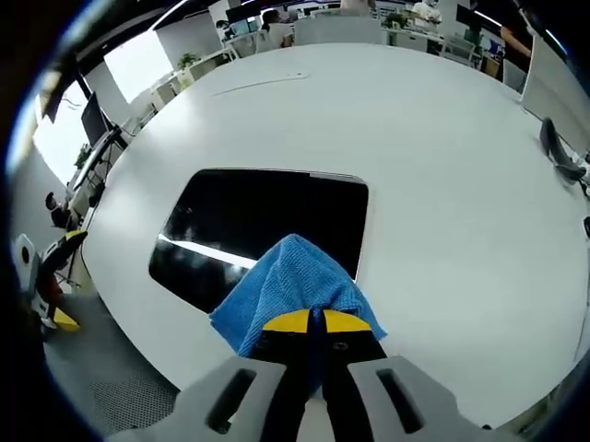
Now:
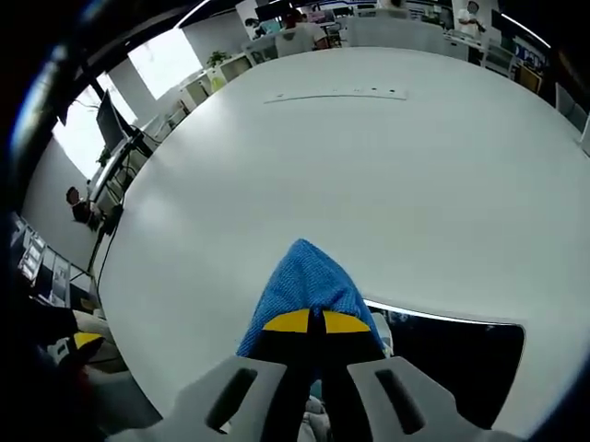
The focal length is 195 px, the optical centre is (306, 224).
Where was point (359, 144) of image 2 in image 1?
[259, 107]
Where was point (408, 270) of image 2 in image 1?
[263, 153]
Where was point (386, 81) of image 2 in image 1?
[303, 68]
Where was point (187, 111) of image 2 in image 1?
[156, 111]
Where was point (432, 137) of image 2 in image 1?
[311, 94]
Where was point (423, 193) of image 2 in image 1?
[286, 121]
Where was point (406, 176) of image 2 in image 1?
[279, 115]
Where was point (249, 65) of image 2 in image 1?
[217, 66]
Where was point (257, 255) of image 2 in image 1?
[190, 167]
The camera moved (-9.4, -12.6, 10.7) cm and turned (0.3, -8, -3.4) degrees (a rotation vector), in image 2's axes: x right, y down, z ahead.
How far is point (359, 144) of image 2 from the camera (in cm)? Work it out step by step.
In image 1: (259, 107)
Lens distortion: too large to triangulate
Estimated depth ~ 21.1 cm
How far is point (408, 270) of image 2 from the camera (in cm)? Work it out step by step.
In image 1: (263, 153)
Lens distortion: too large to triangulate
Estimated depth ~ 13.0 cm
